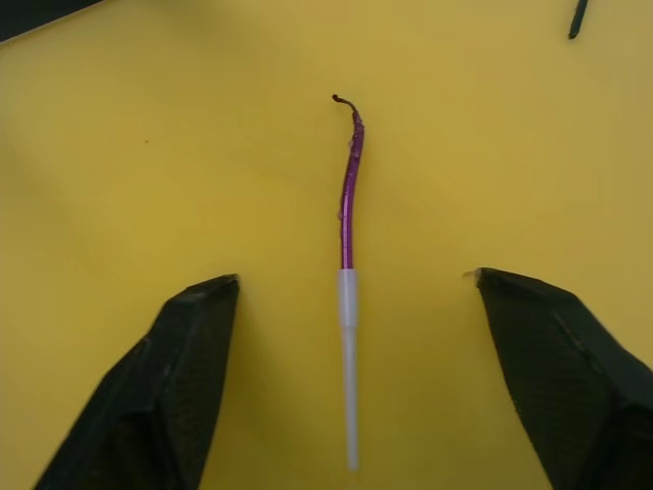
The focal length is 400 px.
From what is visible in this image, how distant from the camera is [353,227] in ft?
0.344

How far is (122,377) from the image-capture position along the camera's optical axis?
0.203ft

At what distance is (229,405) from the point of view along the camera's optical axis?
9.0cm

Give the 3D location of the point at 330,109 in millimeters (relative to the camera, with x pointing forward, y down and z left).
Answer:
(116, -39, -1)

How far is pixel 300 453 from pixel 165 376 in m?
0.042

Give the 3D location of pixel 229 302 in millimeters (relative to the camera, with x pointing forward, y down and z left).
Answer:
(88, 13, 22)

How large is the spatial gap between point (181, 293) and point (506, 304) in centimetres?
7.0

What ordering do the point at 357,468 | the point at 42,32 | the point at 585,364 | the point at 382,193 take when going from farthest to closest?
the point at 42,32, the point at 382,193, the point at 357,468, the point at 585,364

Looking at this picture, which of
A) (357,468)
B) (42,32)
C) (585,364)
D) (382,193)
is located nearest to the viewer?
(585,364)

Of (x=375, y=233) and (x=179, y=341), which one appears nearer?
(x=179, y=341)

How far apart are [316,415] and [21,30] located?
0.495 feet

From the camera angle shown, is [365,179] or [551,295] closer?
[551,295]

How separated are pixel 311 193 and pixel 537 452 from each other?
0.076 m

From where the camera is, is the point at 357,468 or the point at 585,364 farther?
the point at 357,468

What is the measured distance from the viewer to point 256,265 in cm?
10.1

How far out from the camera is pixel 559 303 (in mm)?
73

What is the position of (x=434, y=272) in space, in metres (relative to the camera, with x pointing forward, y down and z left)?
(0.102, 0.008, -0.028)

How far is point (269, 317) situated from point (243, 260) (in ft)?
0.053

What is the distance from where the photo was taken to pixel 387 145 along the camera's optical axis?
4.42 inches

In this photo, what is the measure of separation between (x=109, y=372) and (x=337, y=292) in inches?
2.08

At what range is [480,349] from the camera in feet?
0.318

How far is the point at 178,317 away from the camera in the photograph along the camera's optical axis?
72 mm

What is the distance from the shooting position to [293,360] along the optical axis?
0.310 ft
